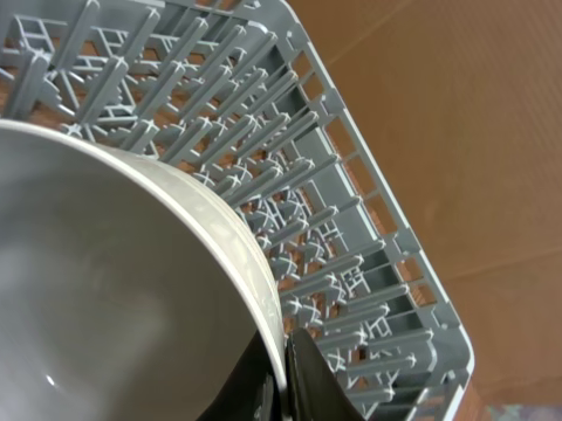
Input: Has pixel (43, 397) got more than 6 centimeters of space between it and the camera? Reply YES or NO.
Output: YES
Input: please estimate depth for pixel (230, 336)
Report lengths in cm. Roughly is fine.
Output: Approx. 13 centimeters
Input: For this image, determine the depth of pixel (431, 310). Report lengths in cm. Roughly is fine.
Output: Approx. 43 centimeters
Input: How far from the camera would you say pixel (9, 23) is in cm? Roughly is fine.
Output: Approx. 25 centimeters
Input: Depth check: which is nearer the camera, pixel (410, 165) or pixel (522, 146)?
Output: Pixel (522, 146)
